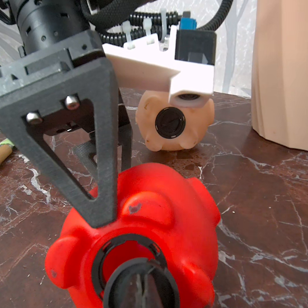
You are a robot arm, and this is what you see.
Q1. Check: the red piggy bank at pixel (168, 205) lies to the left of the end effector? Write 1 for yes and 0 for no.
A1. 0

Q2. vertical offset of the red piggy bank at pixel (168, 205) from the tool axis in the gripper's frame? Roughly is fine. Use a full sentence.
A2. On the wrist cam picture, the red piggy bank at pixel (168, 205) is away from where the fingers aim, vertically, by 24 millimeters up.

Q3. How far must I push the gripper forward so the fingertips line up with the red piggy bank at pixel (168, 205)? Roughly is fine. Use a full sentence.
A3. The forward distance from the fingertips along the approach axis to the red piggy bank at pixel (168, 205) is 25 millimeters.

